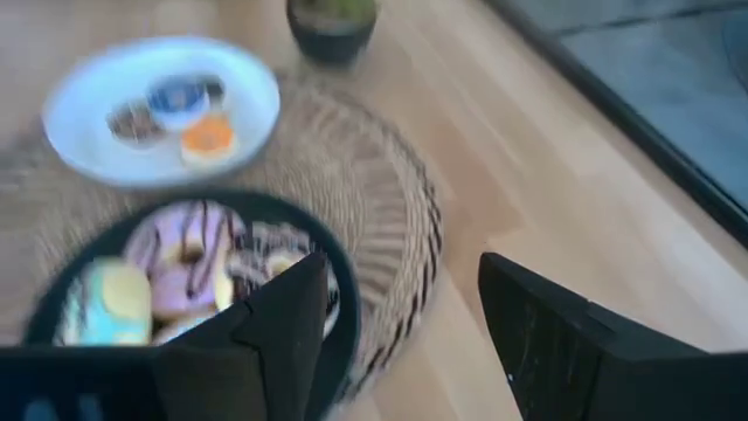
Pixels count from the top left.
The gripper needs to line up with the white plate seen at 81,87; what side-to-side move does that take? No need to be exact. 0.29m to the left
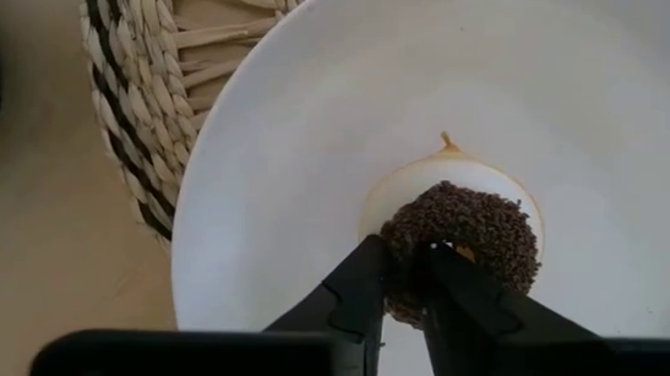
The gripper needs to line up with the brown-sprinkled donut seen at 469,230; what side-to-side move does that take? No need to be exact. 0.02m to the right
